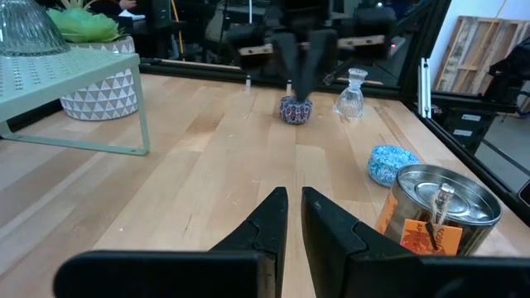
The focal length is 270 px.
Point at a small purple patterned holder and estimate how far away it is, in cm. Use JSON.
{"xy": [295, 110], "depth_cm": 50.7}
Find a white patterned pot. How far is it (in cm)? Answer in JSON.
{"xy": [103, 102], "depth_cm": 45.5}
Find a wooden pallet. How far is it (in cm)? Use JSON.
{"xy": [508, 32], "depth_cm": 319.5}
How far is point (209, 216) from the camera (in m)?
0.297
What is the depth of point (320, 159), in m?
0.424
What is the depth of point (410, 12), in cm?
60.6
